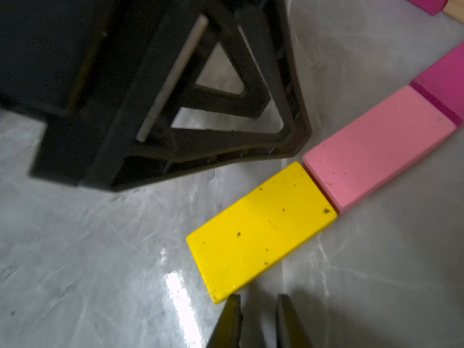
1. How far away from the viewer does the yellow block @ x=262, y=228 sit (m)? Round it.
Around 0.10m.
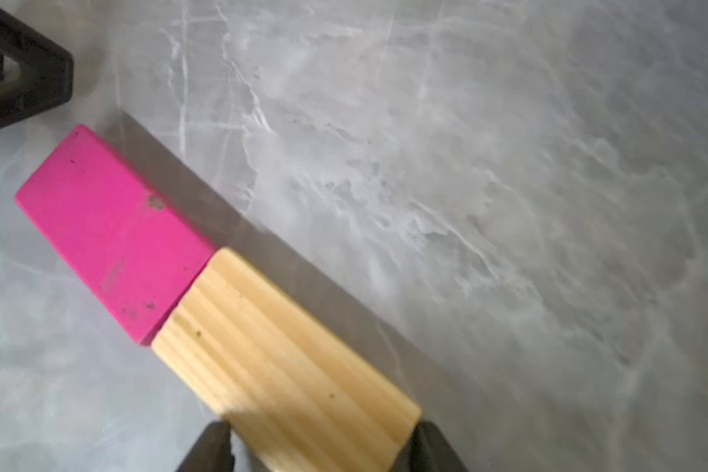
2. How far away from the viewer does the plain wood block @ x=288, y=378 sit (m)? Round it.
Around 0.09m.
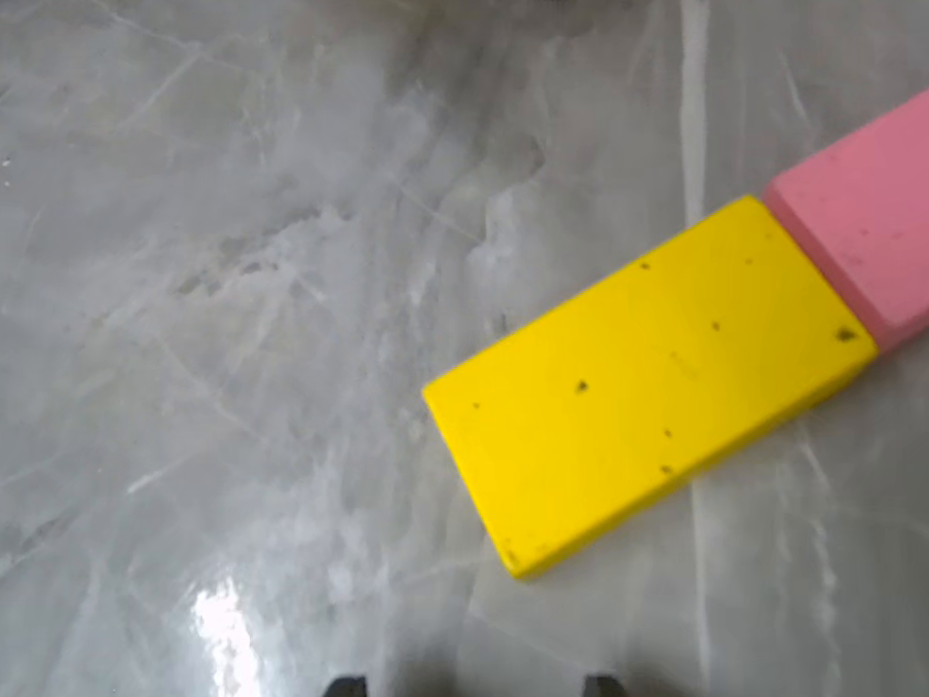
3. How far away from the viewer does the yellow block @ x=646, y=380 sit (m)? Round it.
Around 0.10m.
